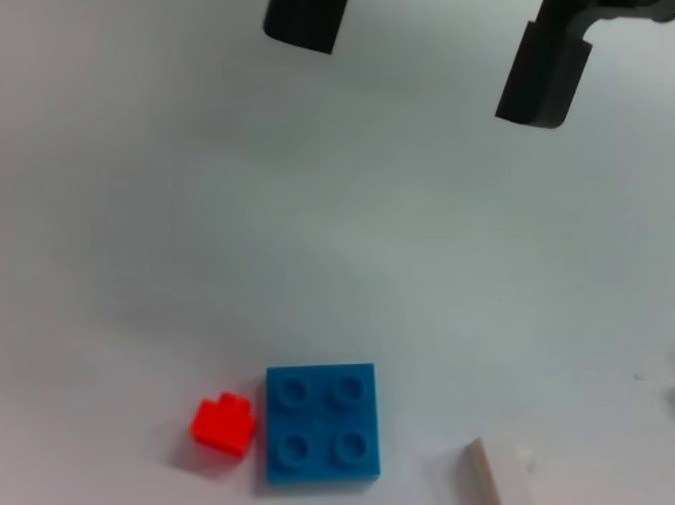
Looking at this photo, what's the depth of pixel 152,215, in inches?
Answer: ~10.2 in
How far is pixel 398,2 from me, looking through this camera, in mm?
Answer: ~293 mm
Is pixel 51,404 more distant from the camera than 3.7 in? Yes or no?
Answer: Yes
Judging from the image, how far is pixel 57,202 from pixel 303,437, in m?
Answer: ~0.108 m
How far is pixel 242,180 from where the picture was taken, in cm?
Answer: ~26.5 cm
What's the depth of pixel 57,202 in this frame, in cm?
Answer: ~25.8 cm
